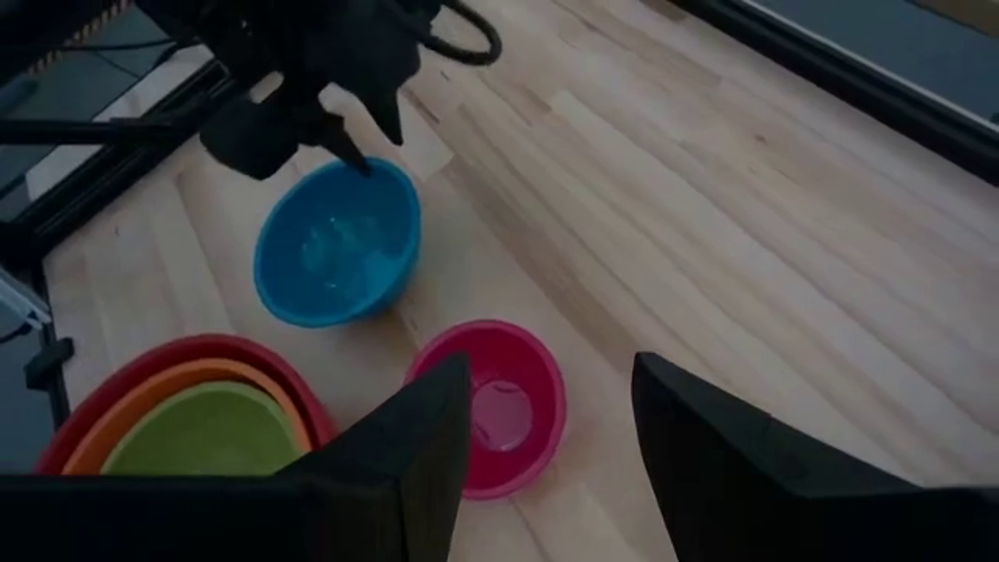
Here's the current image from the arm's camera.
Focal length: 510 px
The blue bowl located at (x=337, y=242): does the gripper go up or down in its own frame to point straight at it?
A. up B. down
B. down
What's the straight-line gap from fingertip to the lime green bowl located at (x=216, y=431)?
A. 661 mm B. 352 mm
B. 352 mm
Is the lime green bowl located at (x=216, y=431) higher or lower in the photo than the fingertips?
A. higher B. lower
B. lower
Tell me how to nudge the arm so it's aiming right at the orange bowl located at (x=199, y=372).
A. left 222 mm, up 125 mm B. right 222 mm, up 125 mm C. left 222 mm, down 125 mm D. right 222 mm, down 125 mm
C. left 222 mm, down 125 mm
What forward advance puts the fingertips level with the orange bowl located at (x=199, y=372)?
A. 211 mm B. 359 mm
A. 211 mm
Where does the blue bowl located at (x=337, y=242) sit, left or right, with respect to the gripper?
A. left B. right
A. left
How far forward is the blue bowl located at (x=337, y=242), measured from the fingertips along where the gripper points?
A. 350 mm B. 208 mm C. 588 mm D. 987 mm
A. 350 mm
